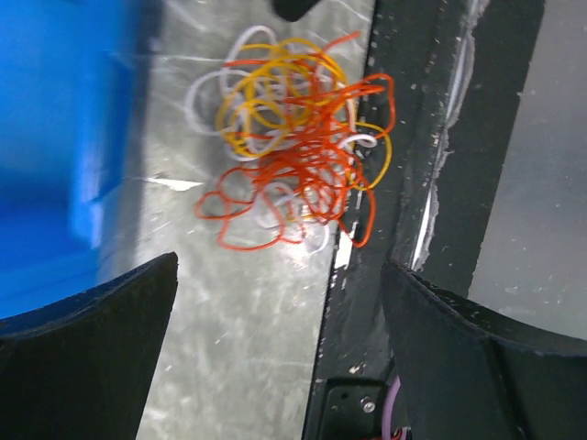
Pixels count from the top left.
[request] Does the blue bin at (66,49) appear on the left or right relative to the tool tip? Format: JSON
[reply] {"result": "left"}
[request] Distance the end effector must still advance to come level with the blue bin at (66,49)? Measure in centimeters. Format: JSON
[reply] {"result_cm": 13.1}
